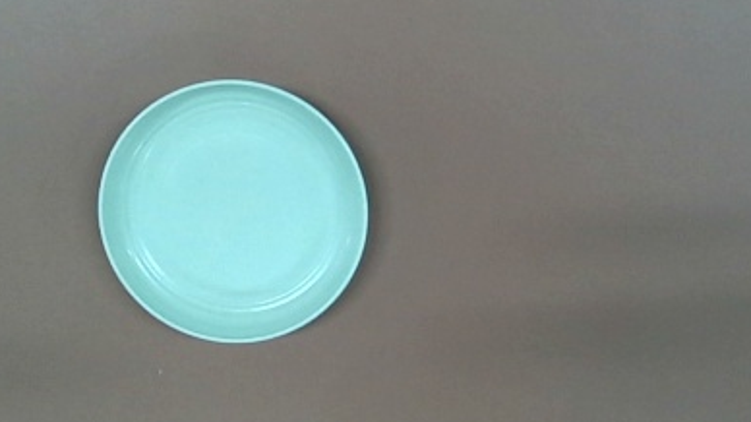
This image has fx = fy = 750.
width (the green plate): 20 cm.
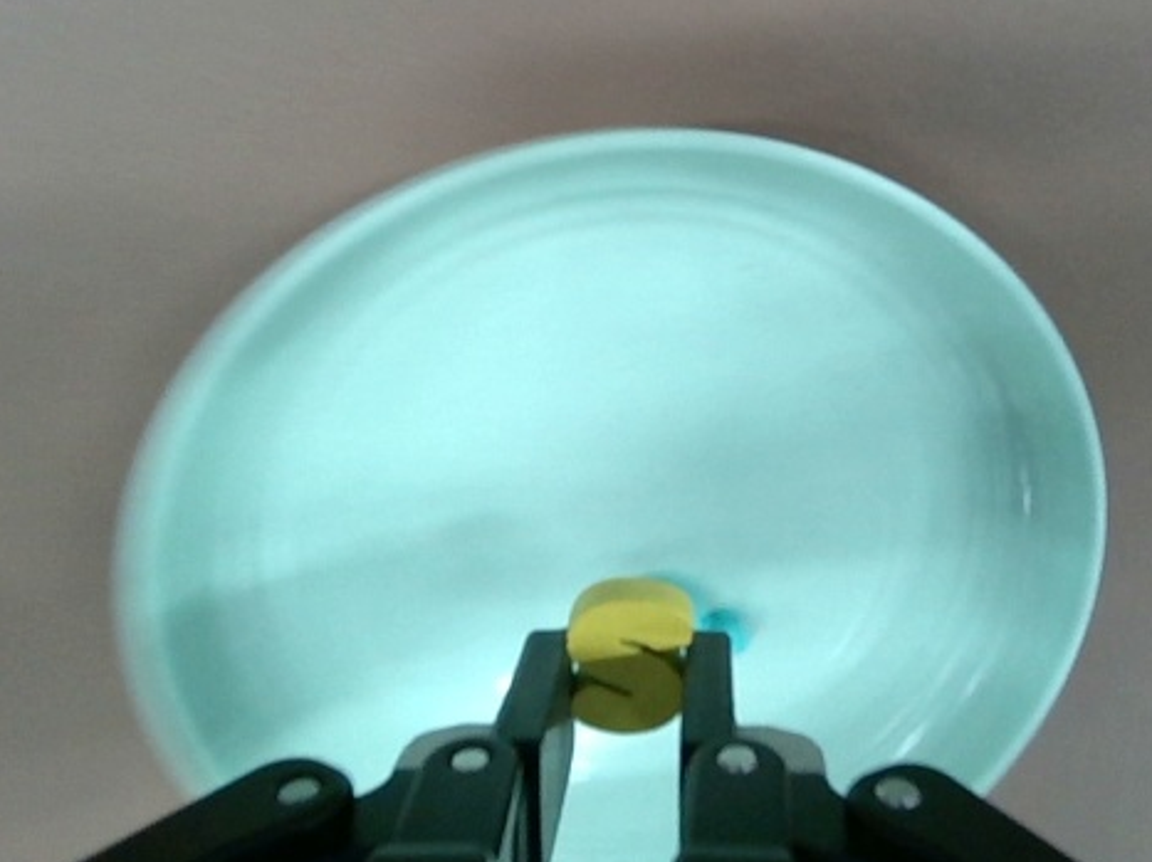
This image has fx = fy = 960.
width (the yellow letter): 2 cm.
